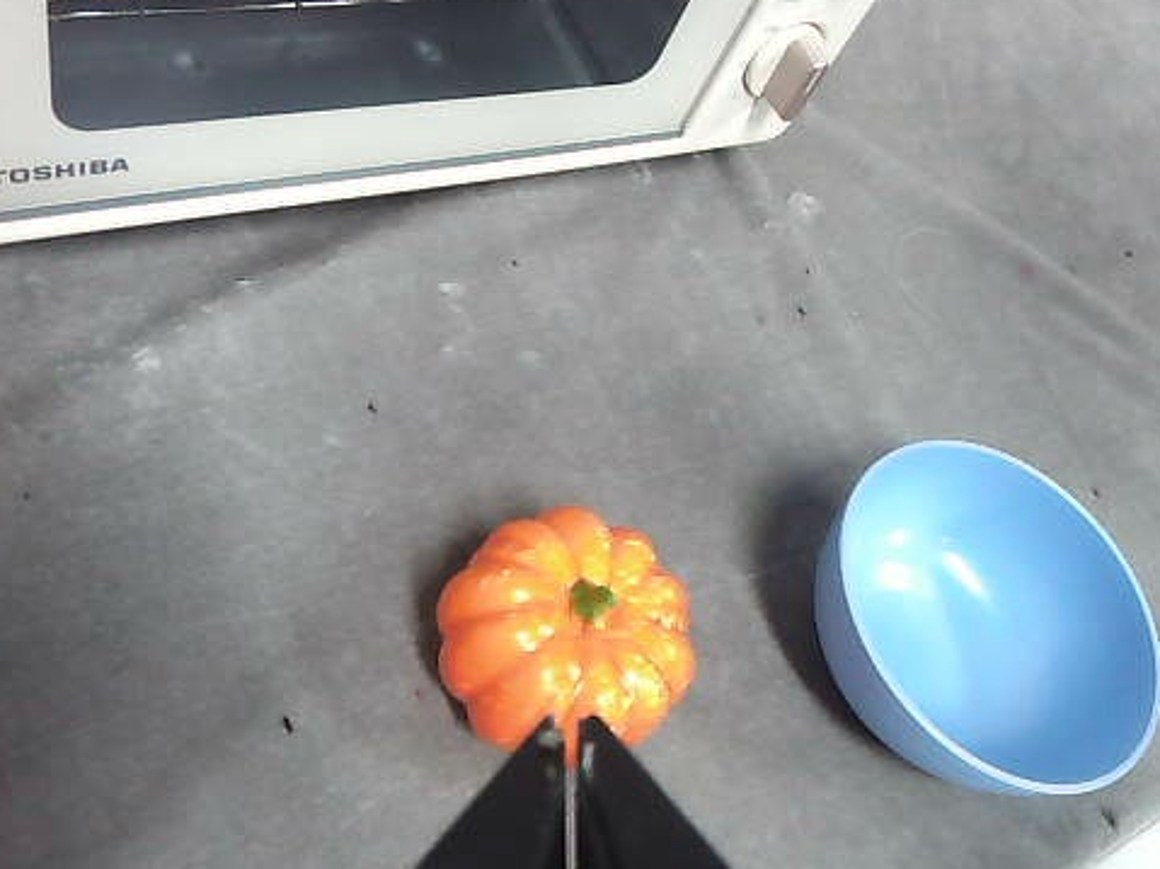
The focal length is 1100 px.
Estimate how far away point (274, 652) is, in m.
0.354
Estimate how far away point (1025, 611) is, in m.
0.454
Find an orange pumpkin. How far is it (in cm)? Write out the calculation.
Location: (563, 620)
Opposite edges: (442, 667), (685, 602)
Size in the image = sqrt((685 - 442)^2 + (667 - 602)^2) = 252 px
True size: about 8.5 cm
Distance from the camera = focal length * true size / size in the image = 1100 * 8.5 / 252 = 37.1 cm
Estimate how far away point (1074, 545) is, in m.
0.443
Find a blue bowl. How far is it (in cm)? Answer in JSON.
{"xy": [986, 637], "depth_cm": 45.4}
